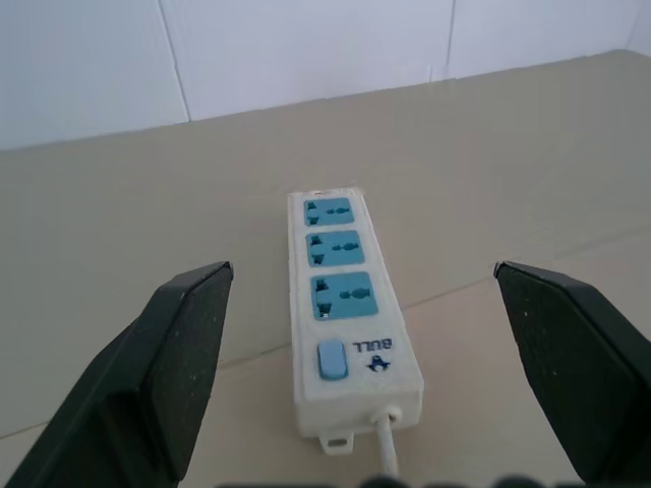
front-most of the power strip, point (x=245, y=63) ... The power strip.
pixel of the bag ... No bag in view.
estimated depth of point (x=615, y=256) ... 27.8 centimetres.
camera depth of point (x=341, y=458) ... 18.2 centimetres.
